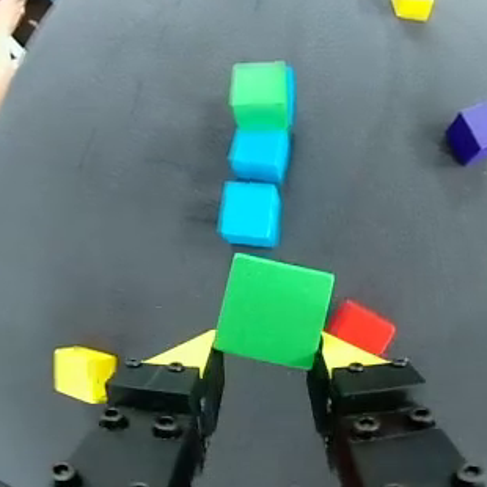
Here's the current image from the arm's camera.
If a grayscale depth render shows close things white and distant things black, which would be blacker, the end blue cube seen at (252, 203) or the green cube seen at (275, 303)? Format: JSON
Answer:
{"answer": "the end blue cube"}
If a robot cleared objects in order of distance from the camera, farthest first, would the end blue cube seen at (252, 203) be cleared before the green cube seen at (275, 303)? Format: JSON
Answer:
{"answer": "yes"}
